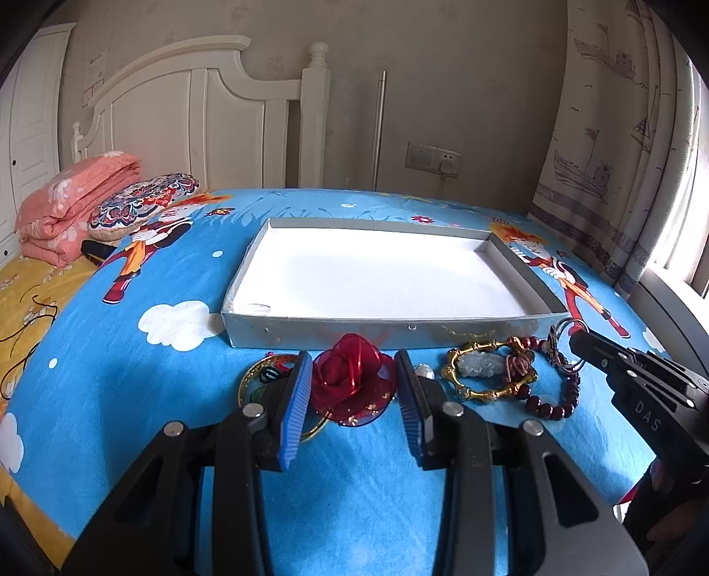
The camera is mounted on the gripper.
From the look of it, the blue counter at (132, 390) is 0.135 meters from the camera.
From the viewpoint of this photo, point (488, 344) is 0.196 meters away.
Straight-line distance, the grey tray at (399, 329) to the blue counter at (132, 390): 0.196 meters.
